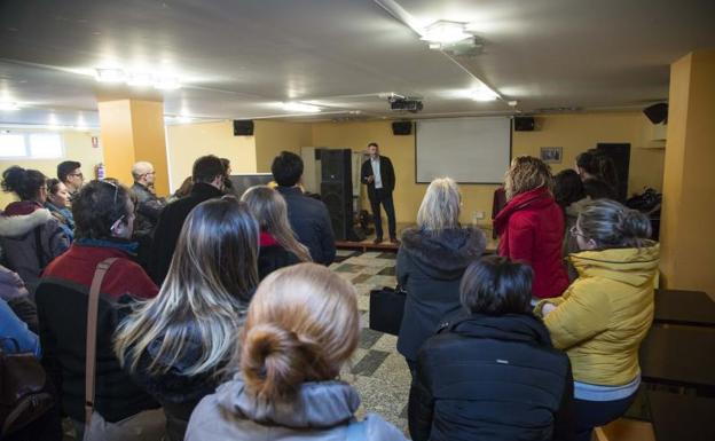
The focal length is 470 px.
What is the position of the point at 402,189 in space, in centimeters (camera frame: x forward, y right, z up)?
(971, 94, 64)

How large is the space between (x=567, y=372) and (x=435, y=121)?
824 centimetres

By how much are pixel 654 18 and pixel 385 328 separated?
2.07 meters

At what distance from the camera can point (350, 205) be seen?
761 cm

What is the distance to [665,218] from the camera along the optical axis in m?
3.44

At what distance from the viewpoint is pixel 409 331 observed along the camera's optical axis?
2.15 metres

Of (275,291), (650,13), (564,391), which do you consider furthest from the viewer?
(650,13)

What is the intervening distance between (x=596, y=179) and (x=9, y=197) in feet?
33.7

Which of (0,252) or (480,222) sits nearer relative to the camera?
(0,252)

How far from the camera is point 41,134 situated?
970 cm

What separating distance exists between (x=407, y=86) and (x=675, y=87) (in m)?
2.27

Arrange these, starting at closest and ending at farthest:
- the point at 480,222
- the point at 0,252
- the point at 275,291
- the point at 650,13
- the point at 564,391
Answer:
the point at 275,291 → the point at 564,391 → the point at 650,13 → the point at 0,252 → the point at 480,222

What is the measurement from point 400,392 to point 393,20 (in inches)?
86.3

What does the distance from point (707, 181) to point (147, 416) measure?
349 centimetres

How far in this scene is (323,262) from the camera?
2.69m

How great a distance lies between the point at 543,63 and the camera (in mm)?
3557

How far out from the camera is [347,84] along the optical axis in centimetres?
449

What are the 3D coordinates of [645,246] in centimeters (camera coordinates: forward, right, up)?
(159, 98, -9)

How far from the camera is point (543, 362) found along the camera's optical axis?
1.32 m

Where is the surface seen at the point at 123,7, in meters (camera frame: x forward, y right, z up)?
(1.96, -0.99, 0.90)

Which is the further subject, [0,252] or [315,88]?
[315,88]

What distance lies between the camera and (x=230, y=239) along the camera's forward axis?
1235 millimetres

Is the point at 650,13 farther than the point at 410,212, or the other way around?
the point at 410,212
